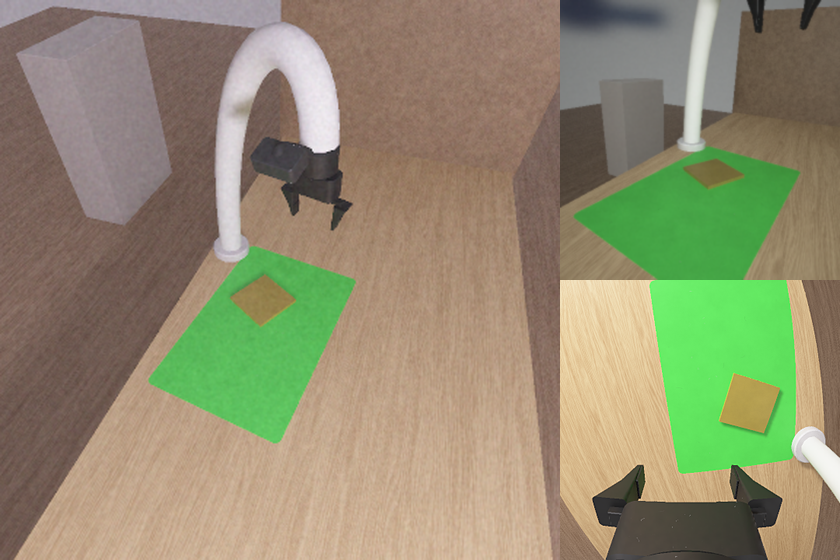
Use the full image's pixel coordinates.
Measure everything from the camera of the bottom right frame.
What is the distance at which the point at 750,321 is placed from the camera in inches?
16.14

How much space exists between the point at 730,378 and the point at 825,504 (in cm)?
178.0

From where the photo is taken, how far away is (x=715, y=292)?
38.9 cm

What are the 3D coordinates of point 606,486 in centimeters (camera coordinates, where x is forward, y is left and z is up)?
(52.8, 24.5, -17.7)

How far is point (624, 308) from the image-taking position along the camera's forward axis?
15.40 inches

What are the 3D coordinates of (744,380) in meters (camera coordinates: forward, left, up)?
(0.442, -0.092, 0.080)

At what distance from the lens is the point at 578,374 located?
431 mm

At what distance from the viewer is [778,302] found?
39.7 cm

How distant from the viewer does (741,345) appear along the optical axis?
426 mm

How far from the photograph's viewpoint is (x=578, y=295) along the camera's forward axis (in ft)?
1.22

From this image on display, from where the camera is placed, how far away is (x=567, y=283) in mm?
360

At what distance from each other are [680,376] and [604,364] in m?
0.16

